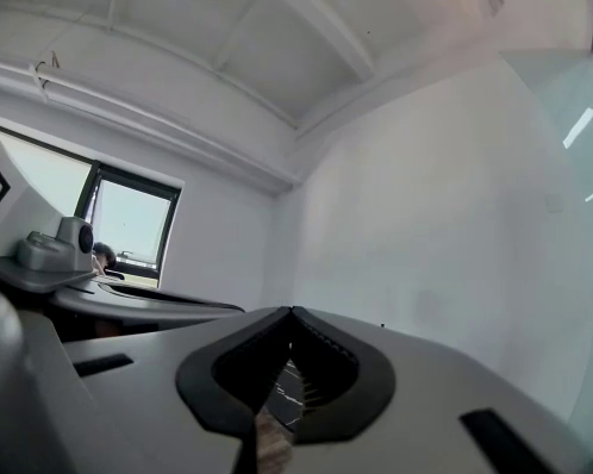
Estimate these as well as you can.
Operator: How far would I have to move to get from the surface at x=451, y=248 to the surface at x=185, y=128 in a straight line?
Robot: 1.898 m
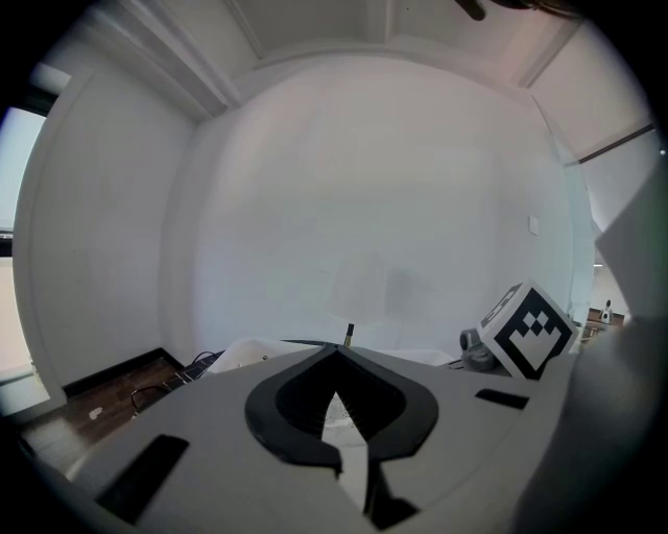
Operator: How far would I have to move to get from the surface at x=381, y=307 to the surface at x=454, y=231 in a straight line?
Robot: 0.436 m
